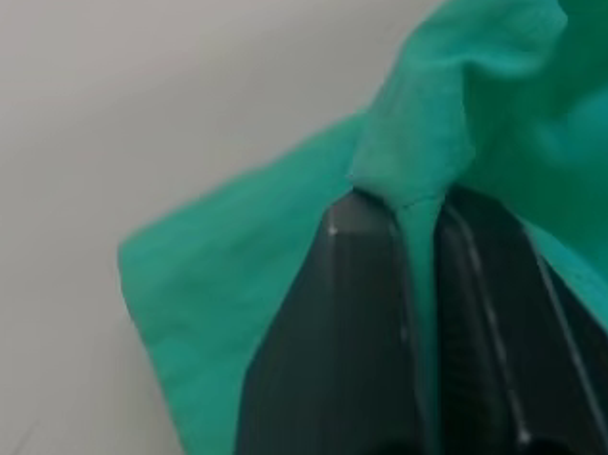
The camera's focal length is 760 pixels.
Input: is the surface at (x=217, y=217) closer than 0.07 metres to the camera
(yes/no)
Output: No
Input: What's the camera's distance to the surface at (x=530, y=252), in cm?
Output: 7 centimetres
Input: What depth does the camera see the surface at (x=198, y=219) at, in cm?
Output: 13 centimetres
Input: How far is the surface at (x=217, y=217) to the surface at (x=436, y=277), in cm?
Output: 6 centimetres
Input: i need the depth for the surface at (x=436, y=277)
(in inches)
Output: 3 inches
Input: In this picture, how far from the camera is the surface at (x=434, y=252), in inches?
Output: 3 inches
